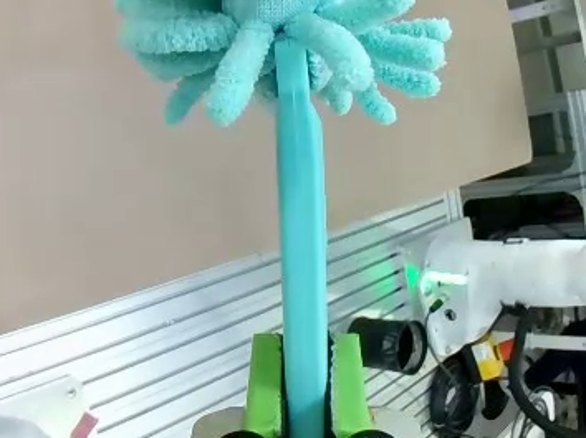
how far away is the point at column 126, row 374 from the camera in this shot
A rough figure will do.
Somewhere near 65 cm.
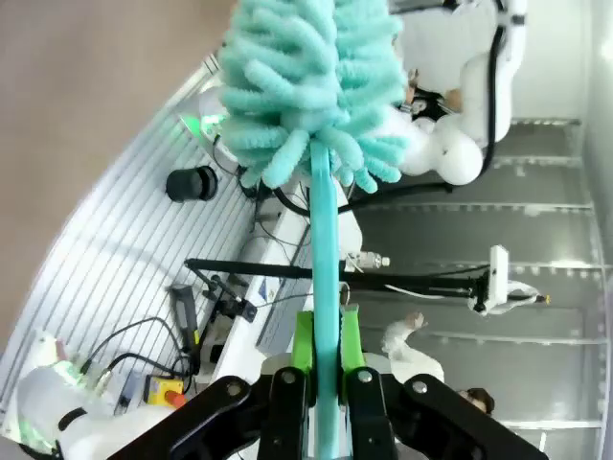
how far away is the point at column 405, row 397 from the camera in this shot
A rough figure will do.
Somewhere near 10 cm.
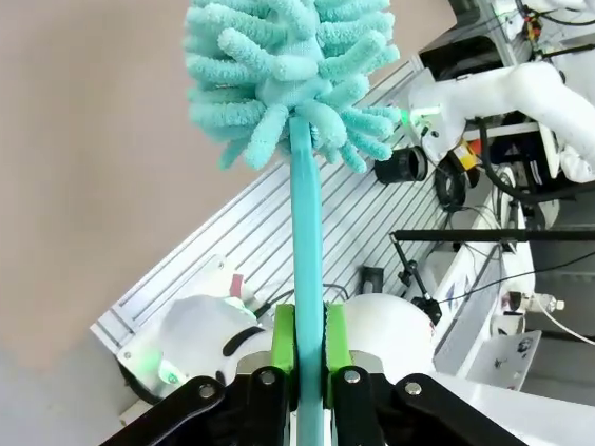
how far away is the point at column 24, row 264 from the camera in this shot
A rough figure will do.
Somewhere near 33 cm.
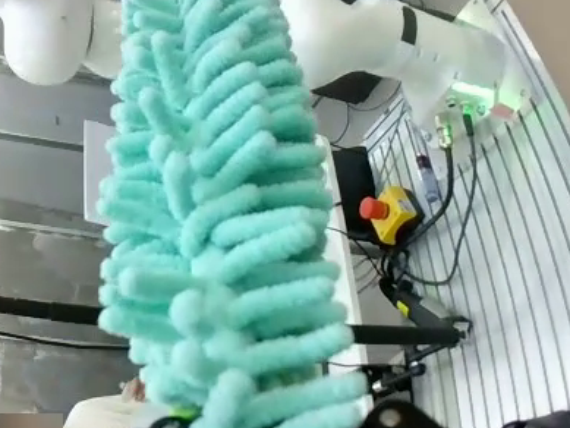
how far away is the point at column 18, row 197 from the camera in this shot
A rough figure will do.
Somewhere near 272 cm.
